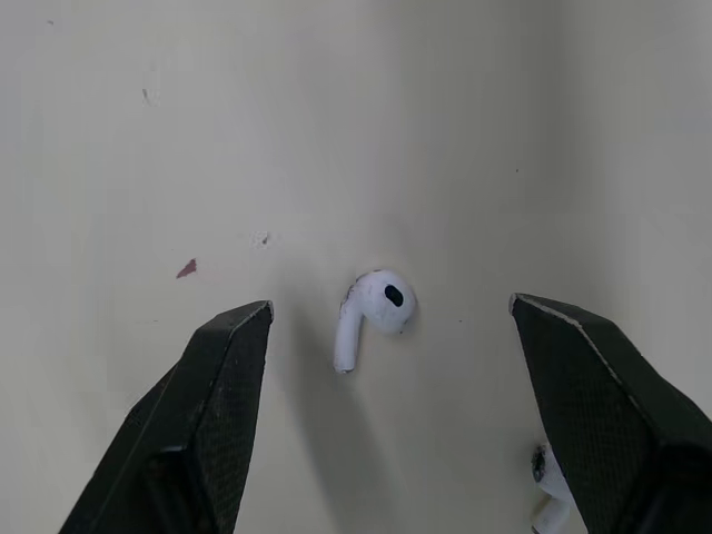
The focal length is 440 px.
Of the point at <451, 293> and the point at <231, 481>, which lies nearer to the camera?
the point at <231, 481>
Of the point at <139, 422> and the point at <364, 342>, which lies nearer to the camera?
the point at <139, 422>
Of the point at <381, 473> and the point at <599, 517>, which lies nearer to the camera?
the point at <599, 517>
Taking depth into account, what's the distance between the point at <231, 481> and the point at <451, 293> in m?
0.069 meters
